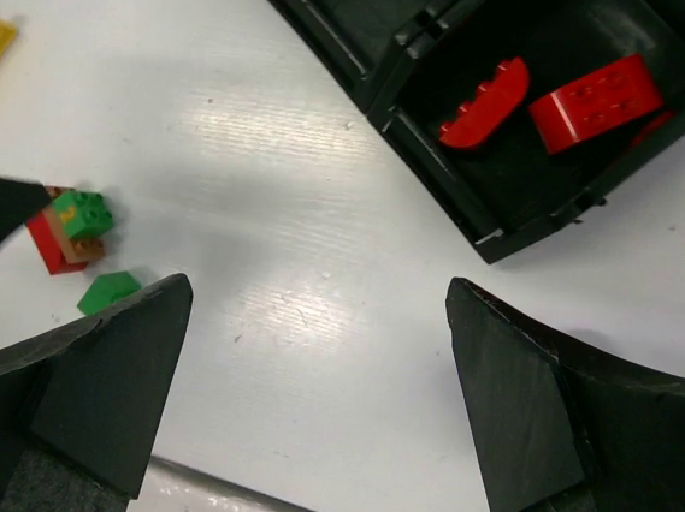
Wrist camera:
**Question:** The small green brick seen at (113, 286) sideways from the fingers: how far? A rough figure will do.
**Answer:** left by 6 in

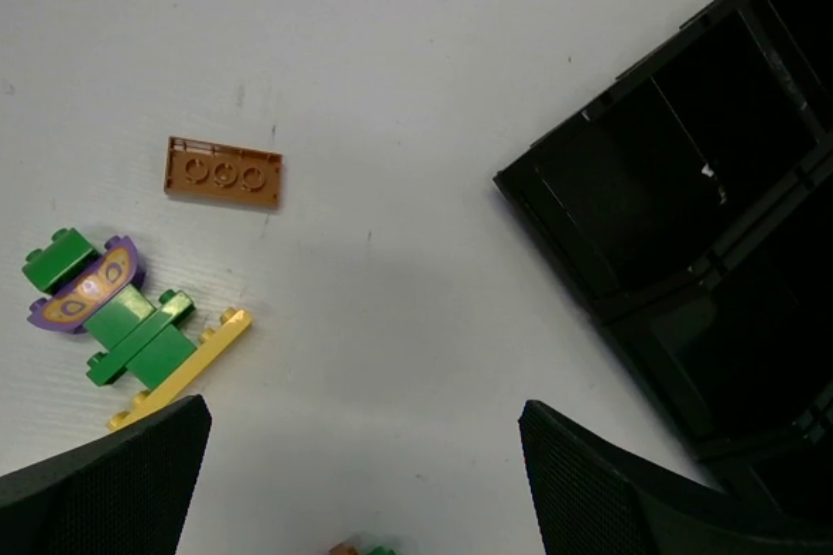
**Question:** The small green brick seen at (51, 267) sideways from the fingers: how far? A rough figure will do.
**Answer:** left by 6 in

